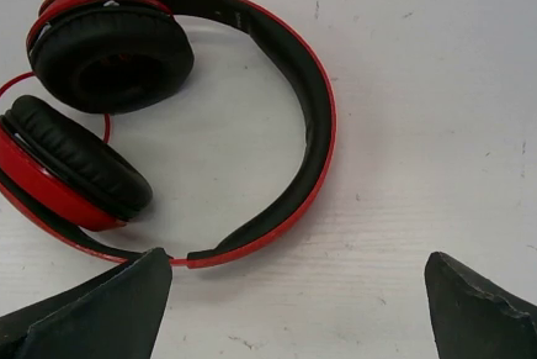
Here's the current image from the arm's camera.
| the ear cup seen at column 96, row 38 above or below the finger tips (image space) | above |
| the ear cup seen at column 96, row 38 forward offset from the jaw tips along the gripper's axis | 14.5 centimeters |
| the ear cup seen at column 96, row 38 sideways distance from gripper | 11.0 centimeters to the left |
